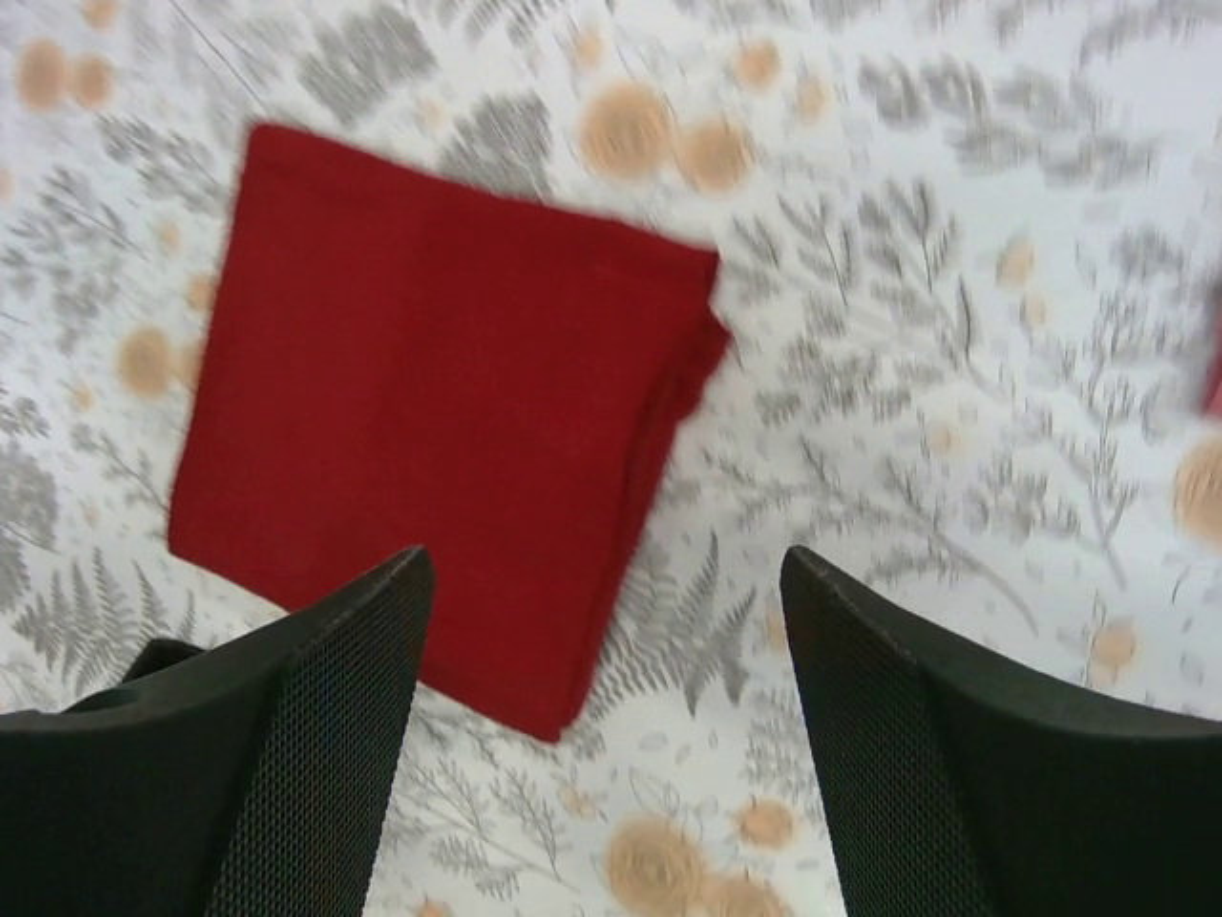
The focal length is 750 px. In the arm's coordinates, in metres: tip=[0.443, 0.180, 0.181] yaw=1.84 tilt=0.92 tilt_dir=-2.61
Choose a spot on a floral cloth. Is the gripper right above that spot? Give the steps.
Floral cloth: pixel (957, 199)
Where the gripper would land: (740, 515)
Offset right in the image ~ 0.081 m
Offset up in the image ~ 0.119 m
Image right, in the arm's axes = (cos(yaw), sin(yaw)) = (cos(1.84), sin(1.84)) = (-0.266, 0.964)
Image up, in the arm's axes = (-sin(yaw), cos(yaw)) = (-0.964, -0.266)
Move = offset right * image right + offset up * image up = 0.081 * (-0.266, 0.964) + 0.119 * (-0.964, -0.266) = (-0.136, 0.046) m
New position = tip + move = (0.443, 0.180) + (-0.136, 0.046) = (0.307, 0.226) m
Distance to move = sqrt((-0.136)**2 + 0.046**2) = 0.144 m
Lined up (within 0.02 m)? 0.144 >= 0.02, so no
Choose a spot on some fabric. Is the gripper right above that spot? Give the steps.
Fabric: pixel (455, 371)
Where the gripper would land: (740, 515)
Offset right in the image ~ -0.124 m
Offset up in the image ~ 0.061 m
Image right, in the arm's axes = (cos(yaw), sin(yaw)) = (cos(1.84), sin(1.84)) = (-0.266, 0.964)
Image up, in the arm's axes = (-sin(yaw), cos(yaw)) = (-0.964, -0.266)
Move = offset right * image right + offset up * image up = -0.124 * (-0.266, 0.964) + 0.061 * (-0.964, -0.266) = (-0.026, -0.136) m
New position = tip + move = (0.443, 0.180) + (-0.026, -0.136) = (0.417, 0.044) m
Distance to move = sqrt((-0.026)**2 + (-0.136)**2) = 0.138 m
Lined up (within 0.02 m)? 0.138 >= 0.02, so no
